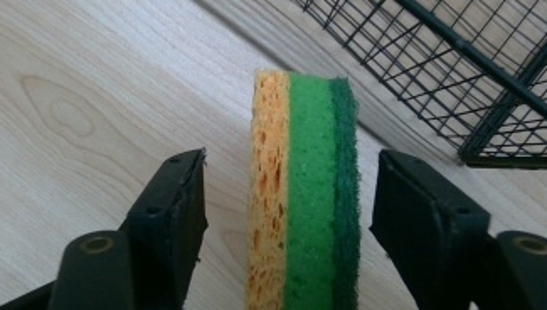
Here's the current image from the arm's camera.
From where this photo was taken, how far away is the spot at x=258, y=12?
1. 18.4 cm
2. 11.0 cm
1
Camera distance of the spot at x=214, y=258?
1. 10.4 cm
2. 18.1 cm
2
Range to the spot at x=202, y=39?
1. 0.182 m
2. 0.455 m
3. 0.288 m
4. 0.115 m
1
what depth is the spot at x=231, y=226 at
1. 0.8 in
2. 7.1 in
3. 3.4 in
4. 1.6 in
2
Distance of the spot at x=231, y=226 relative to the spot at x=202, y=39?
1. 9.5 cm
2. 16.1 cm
1
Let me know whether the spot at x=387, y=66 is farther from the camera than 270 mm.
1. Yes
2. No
2
